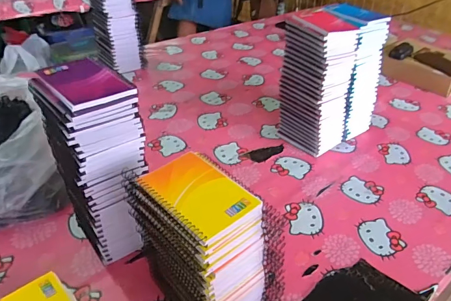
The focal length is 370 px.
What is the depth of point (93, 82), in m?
0.48
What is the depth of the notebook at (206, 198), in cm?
41.9
